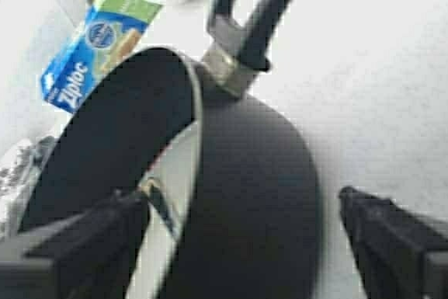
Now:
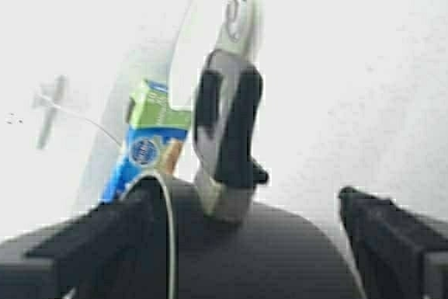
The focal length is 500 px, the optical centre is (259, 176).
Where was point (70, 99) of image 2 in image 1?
out of view
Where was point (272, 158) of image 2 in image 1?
hidden
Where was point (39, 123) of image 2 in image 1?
out of view
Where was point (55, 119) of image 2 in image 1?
out of view
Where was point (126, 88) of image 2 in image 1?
out of view
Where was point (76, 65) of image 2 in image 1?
out of view
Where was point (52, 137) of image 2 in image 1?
out of view
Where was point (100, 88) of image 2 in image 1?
out of view
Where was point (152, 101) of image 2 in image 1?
out of view
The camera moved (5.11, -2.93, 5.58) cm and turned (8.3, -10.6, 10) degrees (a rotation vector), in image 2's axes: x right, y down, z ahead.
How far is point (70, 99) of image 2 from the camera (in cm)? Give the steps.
Same point in image 1: out of view, so can't triangulate
Estimated depth ≈ 76.3 cm
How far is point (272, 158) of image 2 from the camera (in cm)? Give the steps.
Same point in image 1: hidden, so can't triangulate
Estimated depth ≈ 42.5 cm
